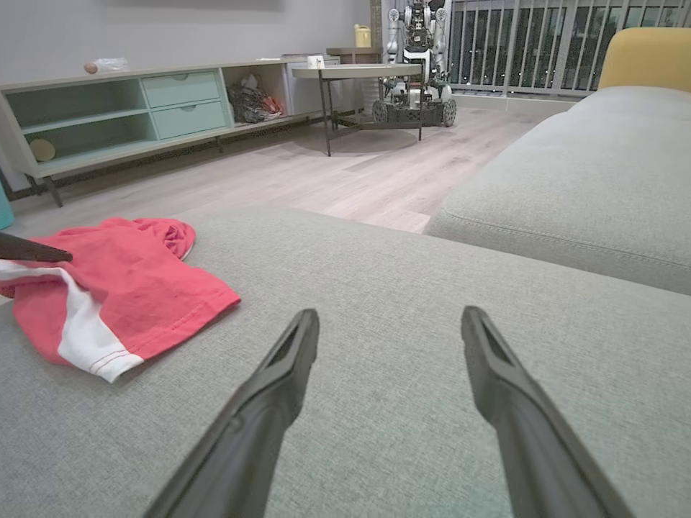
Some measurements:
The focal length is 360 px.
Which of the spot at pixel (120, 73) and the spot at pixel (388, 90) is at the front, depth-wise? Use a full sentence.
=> Between the spot at pixel (120, 73) and the spot at pixel (388, 90), the one that comes first in depth is the spot at pixel (120, 73).
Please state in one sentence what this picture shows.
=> The picture shows a robotic gripper above grey upholstered seating with a red and white piece of fabric, in a room furnished with a low cabinet and a side table.
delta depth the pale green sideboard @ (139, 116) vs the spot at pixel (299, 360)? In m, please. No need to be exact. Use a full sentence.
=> Measured from the camera, the pale green sideboard @ (139, 116) sits behind the spot at pixel (299, 360) by 1.9 metres.
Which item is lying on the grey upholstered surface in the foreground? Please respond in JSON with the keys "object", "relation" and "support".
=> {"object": "red and white fabric item", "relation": "on", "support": "grey upholstered surface"}
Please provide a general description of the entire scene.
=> The photograph shows an indoor living area with a pale wooden floor, viewed from just above a grey upholstered surface on which a red and white piece of fabric rests, with two dark gripper fingers in the foreground. A low cabinet with pale green compartments and drawers stands along the wall, and a round-topped side table stands near its far end. A wheeled robot is visible in the background beside a railing, and grey seating with a yellow backrest is on the right.
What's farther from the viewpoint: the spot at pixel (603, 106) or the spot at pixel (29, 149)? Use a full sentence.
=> Between the spot at pixel (603, 106) and the spot at pixel (29, 149), the more distant from the lens is the spot at pixel (29, 149).
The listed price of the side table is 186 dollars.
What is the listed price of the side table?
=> 186 dollars
